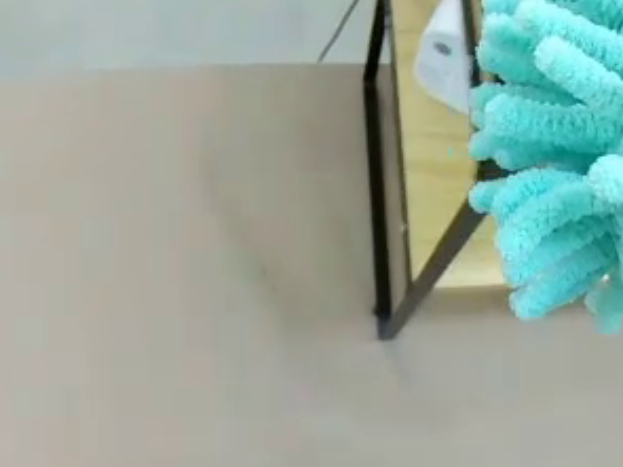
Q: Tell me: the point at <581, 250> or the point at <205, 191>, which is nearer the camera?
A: the point at <581, 250>
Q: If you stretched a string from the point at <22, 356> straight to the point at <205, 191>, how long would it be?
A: roughly 7.0 inches
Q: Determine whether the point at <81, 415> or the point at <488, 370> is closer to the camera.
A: the point at <81, 415>
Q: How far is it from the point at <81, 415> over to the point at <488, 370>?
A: roughly 12.0 inches
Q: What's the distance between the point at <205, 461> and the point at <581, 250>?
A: roughly 15.6 inches
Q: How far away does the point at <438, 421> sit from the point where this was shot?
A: roughly 21.5 inches
